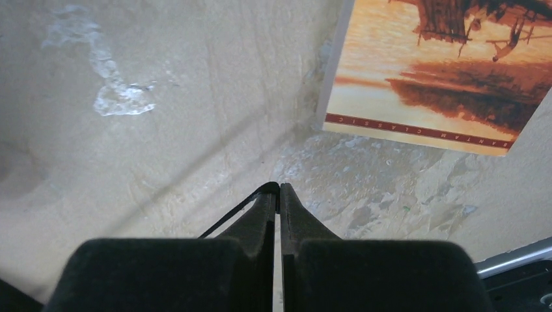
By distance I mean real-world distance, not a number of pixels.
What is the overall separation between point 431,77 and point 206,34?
110 millimetres

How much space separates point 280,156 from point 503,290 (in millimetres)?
224

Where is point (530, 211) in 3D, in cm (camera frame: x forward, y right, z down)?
(19.9, 17.7, 3.6)

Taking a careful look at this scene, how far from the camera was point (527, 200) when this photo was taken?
0.19 meters

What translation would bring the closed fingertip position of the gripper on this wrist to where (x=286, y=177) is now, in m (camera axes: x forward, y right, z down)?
(0.031, 0.005, -0.005)

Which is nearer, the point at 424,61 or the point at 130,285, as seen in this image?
the point at 130,285

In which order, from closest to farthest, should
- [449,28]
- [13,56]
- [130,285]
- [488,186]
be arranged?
[130,285], [449,28], [13,56], [488,186]

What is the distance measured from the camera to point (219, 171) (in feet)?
0.58

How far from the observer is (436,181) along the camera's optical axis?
18.4cm

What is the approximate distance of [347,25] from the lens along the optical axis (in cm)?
11.9

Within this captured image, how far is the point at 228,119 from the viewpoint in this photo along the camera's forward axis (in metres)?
0.16

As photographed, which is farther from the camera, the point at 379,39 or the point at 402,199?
the point at 402,199

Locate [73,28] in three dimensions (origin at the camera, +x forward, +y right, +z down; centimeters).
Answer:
(13.6, -10.1, -6.5)

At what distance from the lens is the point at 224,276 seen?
0.03 meters

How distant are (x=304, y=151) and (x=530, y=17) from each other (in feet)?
0.39

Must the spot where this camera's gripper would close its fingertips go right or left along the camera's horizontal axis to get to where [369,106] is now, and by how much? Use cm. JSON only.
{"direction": "right", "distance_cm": 4.4}

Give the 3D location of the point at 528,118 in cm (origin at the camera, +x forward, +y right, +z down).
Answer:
(14.1, 12.5, -2.1)

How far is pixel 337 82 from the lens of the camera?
5.07 inches

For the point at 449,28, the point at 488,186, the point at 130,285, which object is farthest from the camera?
the point at 488,186

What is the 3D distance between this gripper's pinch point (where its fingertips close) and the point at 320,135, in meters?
0.04

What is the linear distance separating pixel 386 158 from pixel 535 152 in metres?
0.09

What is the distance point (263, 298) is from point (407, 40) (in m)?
0.12

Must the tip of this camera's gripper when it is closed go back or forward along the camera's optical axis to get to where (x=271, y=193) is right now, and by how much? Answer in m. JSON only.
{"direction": "back", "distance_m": 0.022}

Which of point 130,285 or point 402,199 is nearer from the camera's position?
point 130,285

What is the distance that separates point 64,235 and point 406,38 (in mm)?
251

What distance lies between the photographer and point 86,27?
0.445ft

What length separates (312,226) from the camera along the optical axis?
8.9cm
